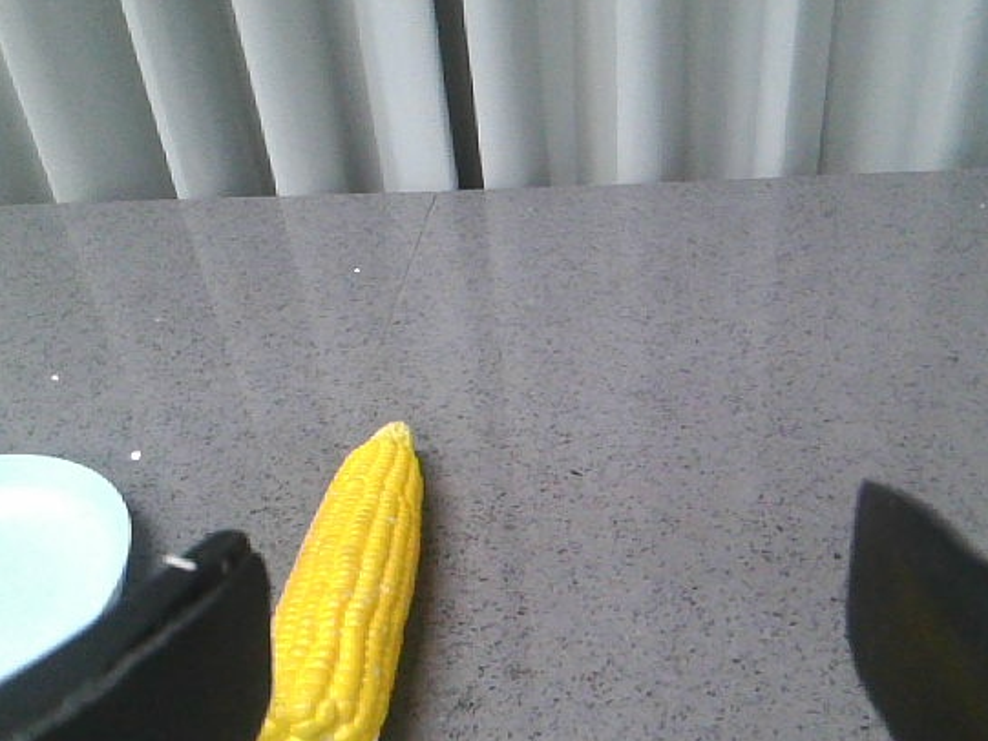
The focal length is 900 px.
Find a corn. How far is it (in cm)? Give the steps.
Pixel: (346, 610)
Edge pixels: (282, 594), (405, 621)
Size in the image = sqrt((405 - 282)**2 + (621 - 594)**2) = 126 px
Real size ~ 4.6 cm
Distance from the camera = focal length * real size / size in the image = 900 * 4.6 / 126 = 32.9 cm
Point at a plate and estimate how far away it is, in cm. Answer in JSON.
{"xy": [31, 553], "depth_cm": 41.1}
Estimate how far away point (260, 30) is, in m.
0.701
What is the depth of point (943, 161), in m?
0.732
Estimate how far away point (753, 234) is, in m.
0.650
